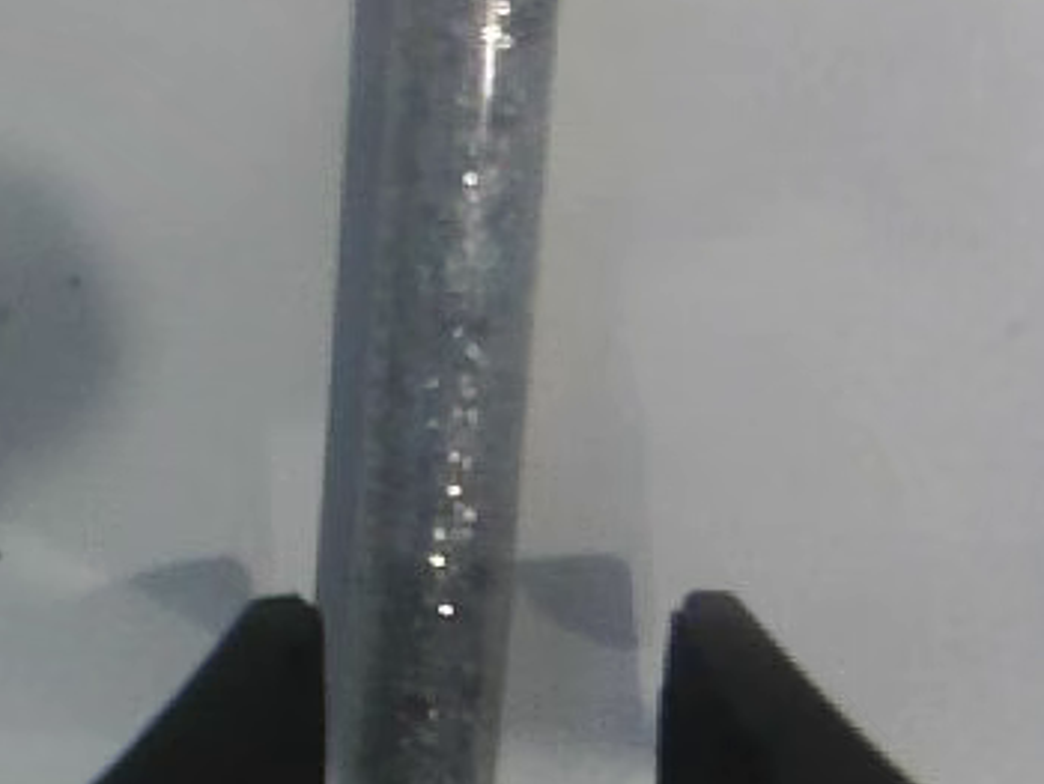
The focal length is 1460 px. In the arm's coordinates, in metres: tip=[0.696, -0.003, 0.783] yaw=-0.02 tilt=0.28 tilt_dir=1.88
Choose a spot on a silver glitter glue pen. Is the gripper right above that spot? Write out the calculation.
Silver glitter glue pen: at (457, 365)
Spot straight below the gripper: (499, 660)
Error right in the picture: about -0.004 m
Error up in the picture: about 0.026 m
Picture right, in the arm's axes = (cos(yaw), sin(yaw)) = (cos(-0.02), sin(-0.02)) = (1.000, -0.020)
Picture up, in the arm's axes = (-sin(yaw), cos(yaw)) = (0.020, 1.000)
Move = error right * picture right + error up * picture up = -0.004 * (1.000, -0.020) + 0.026 * (0.020, 1.000) = (-0.003, 0.026) m
New position = tip + move = (0.696, -0.003) + (-0.003, 0.026) = (0.693, 0.023) m
Length of the move = sqrt((-0.003)^2 + 0.026^2) = 0.026 m
Lined up (within 0.02 m)? 0.026 >= 0.02, so no
